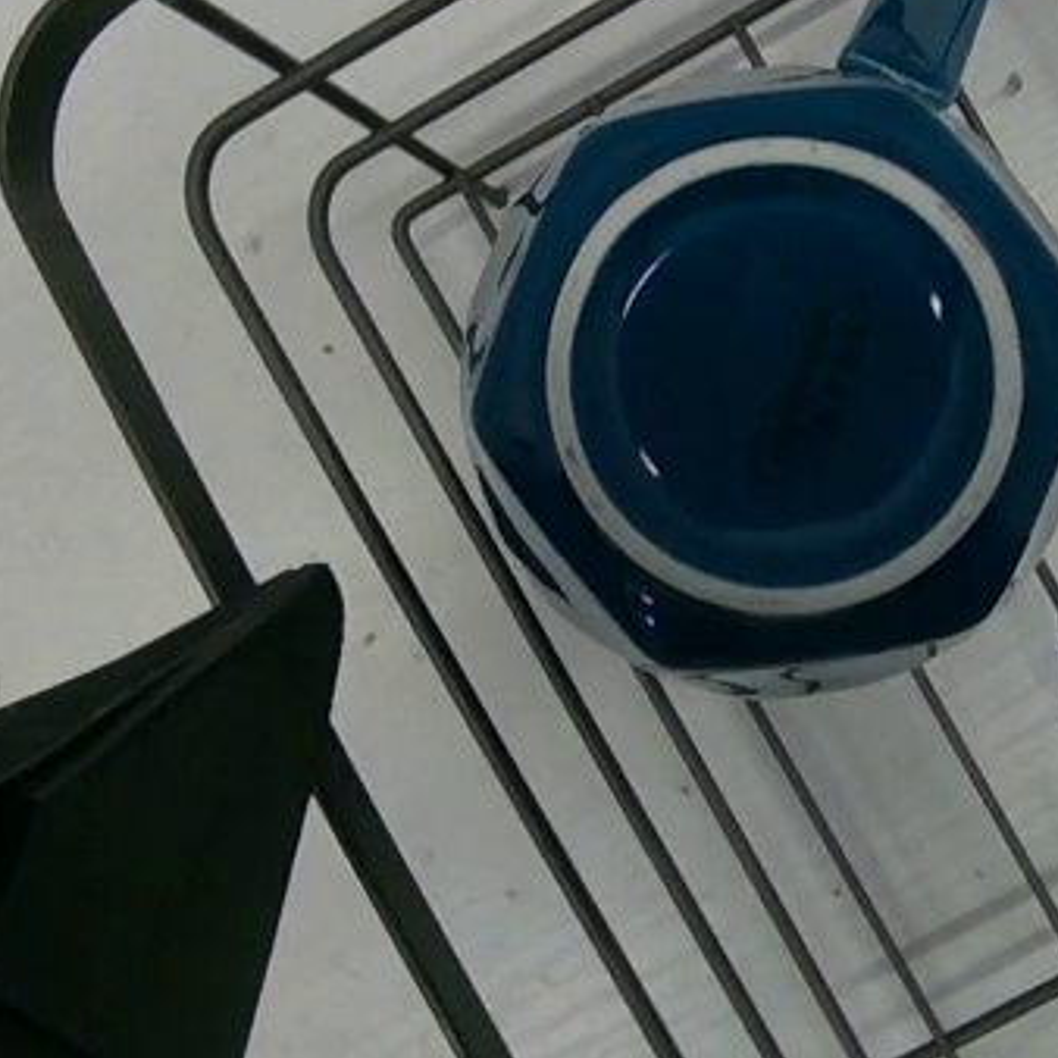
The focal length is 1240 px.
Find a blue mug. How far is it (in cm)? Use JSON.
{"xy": [774, 389], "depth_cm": 12.3}
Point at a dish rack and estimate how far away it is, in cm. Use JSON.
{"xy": [117, 374], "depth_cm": 15.1}
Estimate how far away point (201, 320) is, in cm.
26.7
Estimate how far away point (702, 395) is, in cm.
12.3
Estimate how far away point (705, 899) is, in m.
0.26
